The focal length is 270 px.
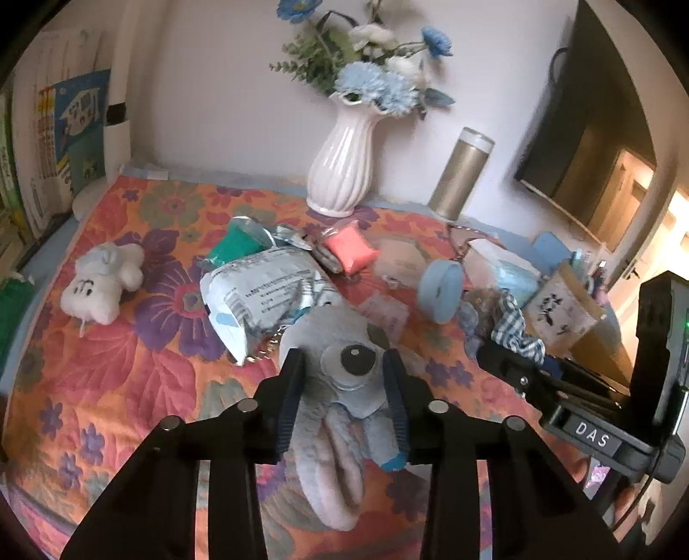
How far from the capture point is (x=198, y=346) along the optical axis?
0.179 meters

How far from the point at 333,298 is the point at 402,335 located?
3.16 inches

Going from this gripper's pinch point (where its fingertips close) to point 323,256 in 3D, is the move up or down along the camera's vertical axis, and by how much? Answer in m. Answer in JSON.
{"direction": "up", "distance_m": 0.067}

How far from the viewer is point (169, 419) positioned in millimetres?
64

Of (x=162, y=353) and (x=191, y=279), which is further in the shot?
(x=191, y=279)

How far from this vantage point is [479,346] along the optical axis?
0.507ft

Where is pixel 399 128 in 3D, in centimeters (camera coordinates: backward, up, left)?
(-40.4, 28.5, -10.3)

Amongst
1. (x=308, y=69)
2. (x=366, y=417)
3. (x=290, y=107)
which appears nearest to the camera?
(x=366, y=417)

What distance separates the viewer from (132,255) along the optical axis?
0.182 meters

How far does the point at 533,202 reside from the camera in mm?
579

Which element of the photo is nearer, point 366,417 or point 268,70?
point 366,417

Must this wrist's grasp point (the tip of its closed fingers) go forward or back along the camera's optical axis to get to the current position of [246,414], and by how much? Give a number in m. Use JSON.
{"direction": "back", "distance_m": 0.057}

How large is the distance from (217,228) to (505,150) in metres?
0.594

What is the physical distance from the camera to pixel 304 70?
25.1 centimetres

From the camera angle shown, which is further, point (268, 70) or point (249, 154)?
point (249, 154)

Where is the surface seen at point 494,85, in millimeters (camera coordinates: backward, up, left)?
(-341, 400, -300)

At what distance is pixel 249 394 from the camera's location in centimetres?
16.8

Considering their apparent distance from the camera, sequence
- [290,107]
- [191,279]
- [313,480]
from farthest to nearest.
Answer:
[290,107]
[191,279]
[313,480]

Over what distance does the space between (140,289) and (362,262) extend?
224 mm

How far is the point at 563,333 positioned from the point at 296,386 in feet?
1.060

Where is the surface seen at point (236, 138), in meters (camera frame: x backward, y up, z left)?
(-0.361, 0.245, 0.173)

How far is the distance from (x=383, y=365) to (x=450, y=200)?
462 mm

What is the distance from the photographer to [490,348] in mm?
145

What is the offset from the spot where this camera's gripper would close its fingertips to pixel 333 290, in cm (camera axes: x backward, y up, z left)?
(-9.5, 3.3, 0.7)

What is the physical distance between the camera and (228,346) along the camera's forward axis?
6.45 inches

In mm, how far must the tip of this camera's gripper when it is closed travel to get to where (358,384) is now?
19

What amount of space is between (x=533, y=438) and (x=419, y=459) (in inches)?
1.44
